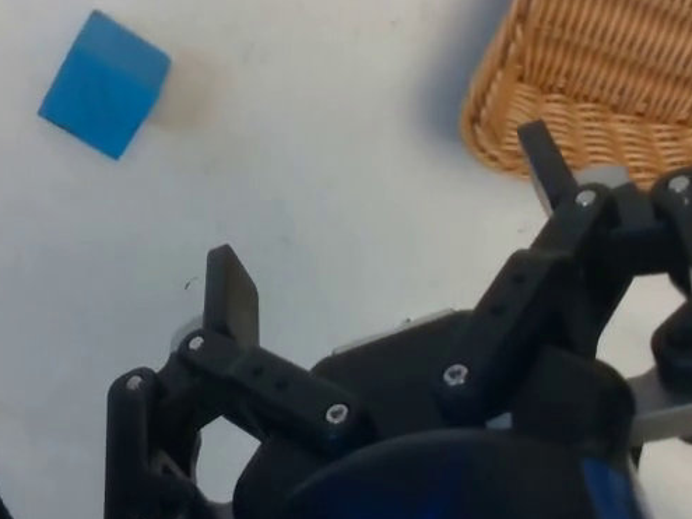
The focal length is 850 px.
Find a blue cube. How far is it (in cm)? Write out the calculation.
Position in the image: (104, 84)
Endpoints: (76, 136), (136, 35)
Size in pixels = √((136 - 76)² + (136 - 35)²) = 117 px
Real size ≈ 6.6 cm
Distance from the camera = focal length × real size / size in pixels = 850 × 6.6 / 117 = 47.9 cm
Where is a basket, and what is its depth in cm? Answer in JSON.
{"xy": [607, 60], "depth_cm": 45.6}
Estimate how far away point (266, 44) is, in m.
0.479
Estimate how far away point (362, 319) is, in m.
0.603
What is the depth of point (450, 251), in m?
0.561
